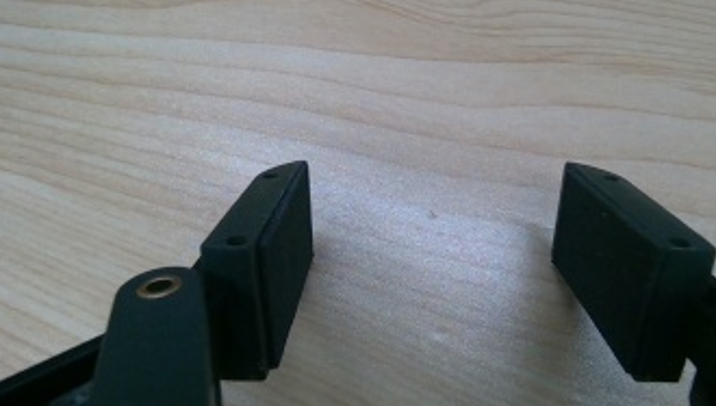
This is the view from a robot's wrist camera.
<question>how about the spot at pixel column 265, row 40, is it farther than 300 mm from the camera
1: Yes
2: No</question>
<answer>2: No</answer>
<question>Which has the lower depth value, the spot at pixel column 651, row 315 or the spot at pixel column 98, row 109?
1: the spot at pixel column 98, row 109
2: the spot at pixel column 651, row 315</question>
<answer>2: the spot at pixel column 651, row 315</answer>
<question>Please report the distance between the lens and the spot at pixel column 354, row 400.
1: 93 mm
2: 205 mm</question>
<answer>1: 93 mm</answer>
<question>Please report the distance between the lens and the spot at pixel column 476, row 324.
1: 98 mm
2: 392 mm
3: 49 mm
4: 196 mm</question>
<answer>1: 98 mm</answer>
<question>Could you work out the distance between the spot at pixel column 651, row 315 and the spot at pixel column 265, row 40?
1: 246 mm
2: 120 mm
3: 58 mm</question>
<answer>2: 120 mm</answer>
